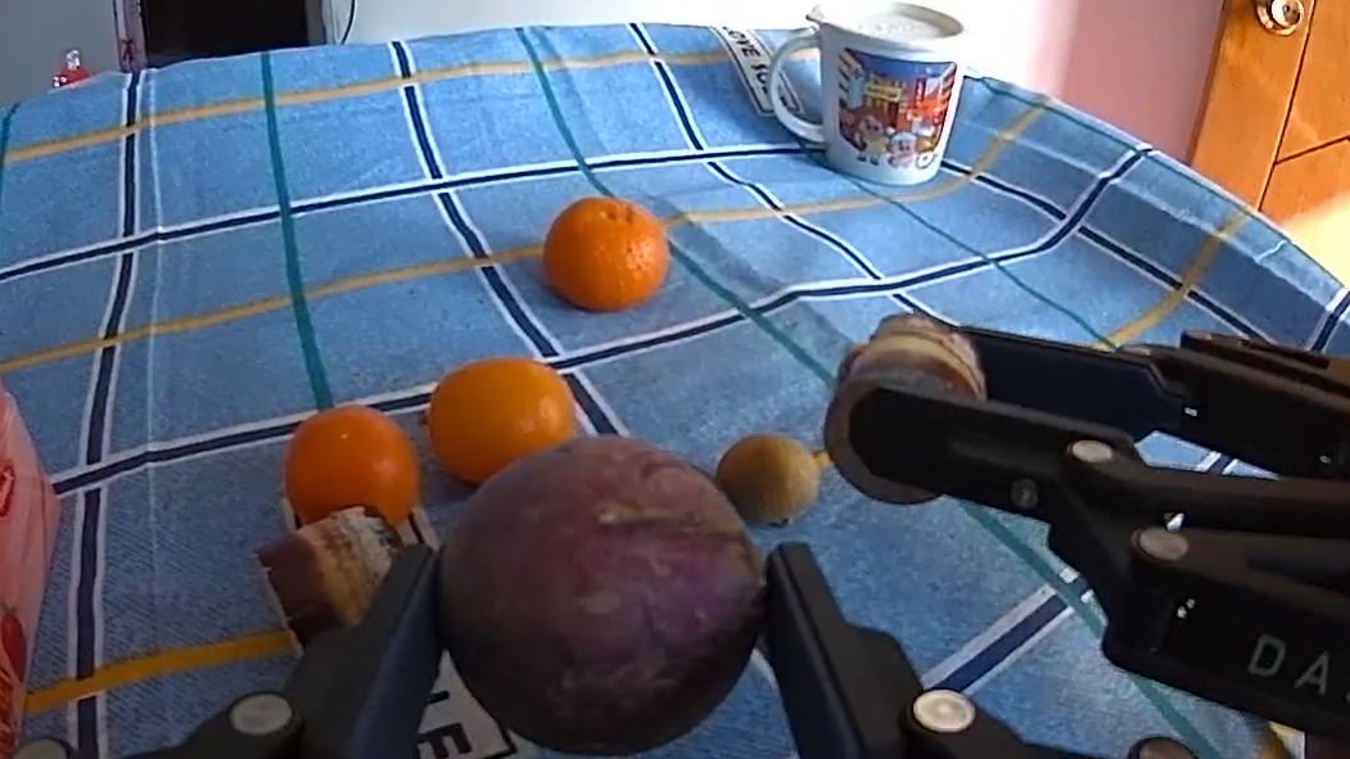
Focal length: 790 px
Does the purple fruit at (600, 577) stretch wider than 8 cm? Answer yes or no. No
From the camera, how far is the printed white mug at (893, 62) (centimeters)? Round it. Close to 39 cm.
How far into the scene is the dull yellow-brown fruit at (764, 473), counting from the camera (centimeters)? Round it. Looks like 20 cm.
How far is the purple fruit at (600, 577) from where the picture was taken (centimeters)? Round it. Its depth is about 10 cm.
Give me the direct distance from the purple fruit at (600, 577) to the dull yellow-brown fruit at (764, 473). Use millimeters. Just about 110 mm.
